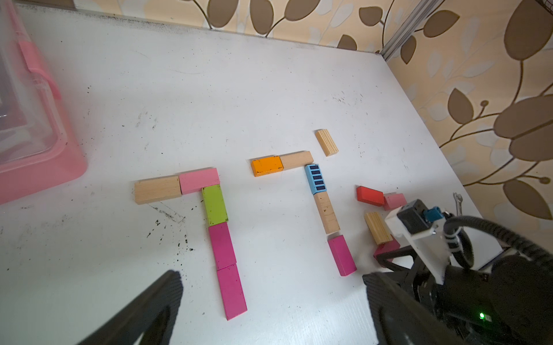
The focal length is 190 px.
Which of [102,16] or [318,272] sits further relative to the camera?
[102,16]

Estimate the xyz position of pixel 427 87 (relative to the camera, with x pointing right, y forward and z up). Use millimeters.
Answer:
(536, 681, 280)

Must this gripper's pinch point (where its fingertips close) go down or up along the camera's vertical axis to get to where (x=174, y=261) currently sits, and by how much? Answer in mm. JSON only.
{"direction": "down", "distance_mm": 69}

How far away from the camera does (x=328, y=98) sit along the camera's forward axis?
0.533 meters

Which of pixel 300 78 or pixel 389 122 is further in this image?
pixel 389 122

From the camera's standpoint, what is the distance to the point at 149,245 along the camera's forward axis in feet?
0.889

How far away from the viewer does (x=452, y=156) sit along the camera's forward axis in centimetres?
63.8

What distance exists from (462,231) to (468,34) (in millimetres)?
656

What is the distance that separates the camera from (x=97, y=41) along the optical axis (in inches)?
14.81

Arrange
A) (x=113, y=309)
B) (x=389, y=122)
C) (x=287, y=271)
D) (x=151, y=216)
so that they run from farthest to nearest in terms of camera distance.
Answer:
1. (x=389, y=122)
2. (x=287, y=271)
3. (x=151, y=216)
4. (x=113, y=309)

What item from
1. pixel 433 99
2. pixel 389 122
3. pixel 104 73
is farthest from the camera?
pixel 433 99

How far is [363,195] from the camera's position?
41.7cm

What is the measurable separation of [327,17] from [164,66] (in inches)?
19.57

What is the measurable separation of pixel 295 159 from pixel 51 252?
1.223ft

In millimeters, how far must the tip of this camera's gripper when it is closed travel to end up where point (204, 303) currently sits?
229

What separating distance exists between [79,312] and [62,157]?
0.173 meters

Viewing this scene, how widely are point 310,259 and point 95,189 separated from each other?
34.6 centimetres

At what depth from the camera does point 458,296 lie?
0.730 ft

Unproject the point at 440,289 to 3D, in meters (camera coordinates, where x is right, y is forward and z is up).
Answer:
(0.203, 0.238, -0.137)

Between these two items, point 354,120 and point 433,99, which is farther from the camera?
point 433,99

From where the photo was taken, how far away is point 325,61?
60.5 cm

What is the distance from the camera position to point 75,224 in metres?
0.255

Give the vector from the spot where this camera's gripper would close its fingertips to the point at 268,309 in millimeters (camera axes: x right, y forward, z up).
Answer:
(-11, 190, -140)

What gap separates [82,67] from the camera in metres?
0.345

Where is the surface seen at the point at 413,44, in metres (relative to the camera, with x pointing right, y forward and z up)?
(0.502, 0.705, 0.436)

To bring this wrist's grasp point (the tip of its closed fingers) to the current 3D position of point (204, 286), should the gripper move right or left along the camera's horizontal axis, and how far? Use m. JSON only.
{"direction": "left", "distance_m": 0.102}

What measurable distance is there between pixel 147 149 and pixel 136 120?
0.057 metres
